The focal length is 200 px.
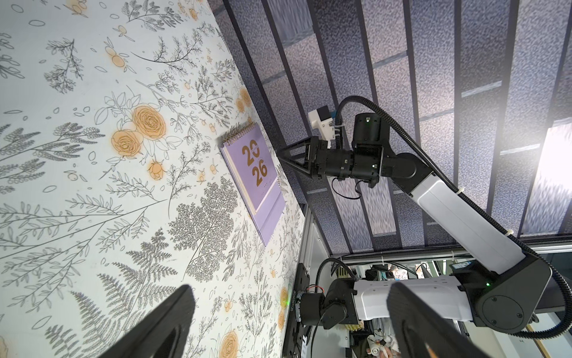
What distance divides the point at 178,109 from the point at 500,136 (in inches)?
27.65

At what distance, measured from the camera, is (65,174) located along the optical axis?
169 mm

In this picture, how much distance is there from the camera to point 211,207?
1.011 ft

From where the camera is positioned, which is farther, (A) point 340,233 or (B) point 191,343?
(A) point 340,233

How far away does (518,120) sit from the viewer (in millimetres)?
461

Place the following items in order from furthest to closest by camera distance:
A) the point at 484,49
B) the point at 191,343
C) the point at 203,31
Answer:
the point at 484,49, the point at 203,31, the point at 191,343

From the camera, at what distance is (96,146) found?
19.2cm

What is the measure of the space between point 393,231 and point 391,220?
0.179 ft

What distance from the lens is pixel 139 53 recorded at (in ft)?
0.822

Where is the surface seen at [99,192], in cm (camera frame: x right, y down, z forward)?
(-17.7, 1.3, 18.7)

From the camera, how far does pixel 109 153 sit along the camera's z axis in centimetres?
20.1

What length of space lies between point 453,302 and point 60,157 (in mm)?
558

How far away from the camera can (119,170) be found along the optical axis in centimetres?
20.6

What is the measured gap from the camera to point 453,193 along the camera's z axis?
1.130 feet

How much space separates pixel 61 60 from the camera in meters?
0.181

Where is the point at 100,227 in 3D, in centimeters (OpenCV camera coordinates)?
(-17.2, 4.2, 18.3)

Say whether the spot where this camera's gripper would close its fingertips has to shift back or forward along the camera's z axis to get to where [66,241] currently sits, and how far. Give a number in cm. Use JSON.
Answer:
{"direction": "forward", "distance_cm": 6.6}

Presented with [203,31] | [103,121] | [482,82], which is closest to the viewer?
[103,121]

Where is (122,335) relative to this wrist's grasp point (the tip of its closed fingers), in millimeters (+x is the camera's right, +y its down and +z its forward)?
(-152, 83, 87)

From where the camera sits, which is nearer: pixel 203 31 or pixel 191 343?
pixel 191 343

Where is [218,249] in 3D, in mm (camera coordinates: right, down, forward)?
(-107, 101, 304)

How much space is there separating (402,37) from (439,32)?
0.069 m

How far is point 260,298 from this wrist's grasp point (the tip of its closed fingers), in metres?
0.326

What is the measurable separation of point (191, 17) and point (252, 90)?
220mm

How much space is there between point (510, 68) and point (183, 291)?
0.657m

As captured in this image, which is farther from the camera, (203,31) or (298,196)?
(298,196)

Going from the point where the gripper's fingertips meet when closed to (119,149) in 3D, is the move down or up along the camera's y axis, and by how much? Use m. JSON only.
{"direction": "up", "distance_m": 0.078}
